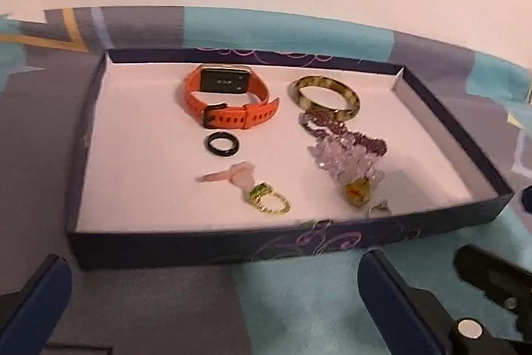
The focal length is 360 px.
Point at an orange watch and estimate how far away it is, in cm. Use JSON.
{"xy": [210, 79], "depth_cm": 28.6}
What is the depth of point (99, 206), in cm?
19.4
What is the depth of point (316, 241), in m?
0.174
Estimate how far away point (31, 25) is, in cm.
30.9
